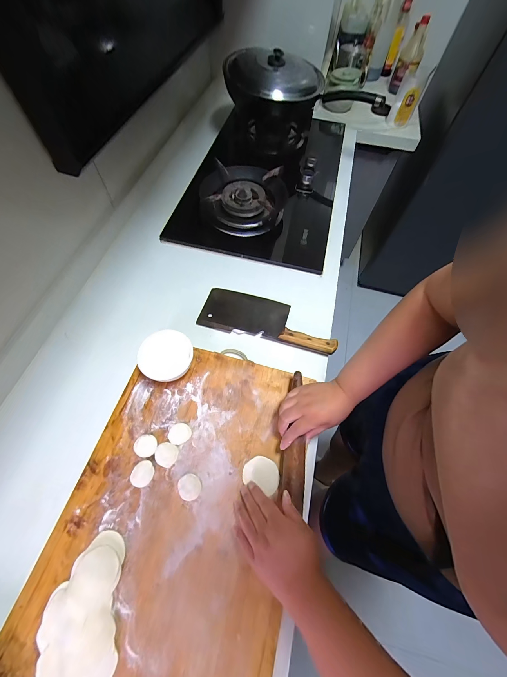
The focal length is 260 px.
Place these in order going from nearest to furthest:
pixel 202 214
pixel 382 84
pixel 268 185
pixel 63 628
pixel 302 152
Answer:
pixel 63 628 < pixel 202 214 < pixel 268 185 < pixel 302 152 < pixel 382 84

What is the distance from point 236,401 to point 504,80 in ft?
3.70

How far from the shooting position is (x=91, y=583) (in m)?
0.36

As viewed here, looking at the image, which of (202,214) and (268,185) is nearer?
(202,214)

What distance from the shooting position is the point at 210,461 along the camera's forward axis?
448 mm

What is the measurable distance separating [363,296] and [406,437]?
4.867 feet

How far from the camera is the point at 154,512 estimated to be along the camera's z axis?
0.41 meters

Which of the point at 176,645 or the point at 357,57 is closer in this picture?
the point at 176,645

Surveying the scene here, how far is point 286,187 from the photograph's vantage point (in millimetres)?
802

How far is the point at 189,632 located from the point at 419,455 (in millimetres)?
378

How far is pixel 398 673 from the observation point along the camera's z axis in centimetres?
25.0

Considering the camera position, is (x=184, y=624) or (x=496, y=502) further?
(x=184, y=624)

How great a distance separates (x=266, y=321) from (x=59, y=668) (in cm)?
58.7

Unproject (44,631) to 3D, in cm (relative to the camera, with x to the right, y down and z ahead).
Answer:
(-27.0, 38.0, 34.2)

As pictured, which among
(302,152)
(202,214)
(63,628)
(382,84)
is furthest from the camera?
(382,84)

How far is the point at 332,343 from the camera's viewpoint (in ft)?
1.83

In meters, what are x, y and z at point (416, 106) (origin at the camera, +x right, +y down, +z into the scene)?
(0.580, -0.823, 0.939)

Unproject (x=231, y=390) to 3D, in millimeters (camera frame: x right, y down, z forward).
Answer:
(-42, 100, 506)

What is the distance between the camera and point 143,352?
47.1cm

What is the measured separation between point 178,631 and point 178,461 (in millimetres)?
205

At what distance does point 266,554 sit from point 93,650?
0.25 meters

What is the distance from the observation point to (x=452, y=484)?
0.716 ft

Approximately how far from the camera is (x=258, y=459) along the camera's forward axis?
0.45 m
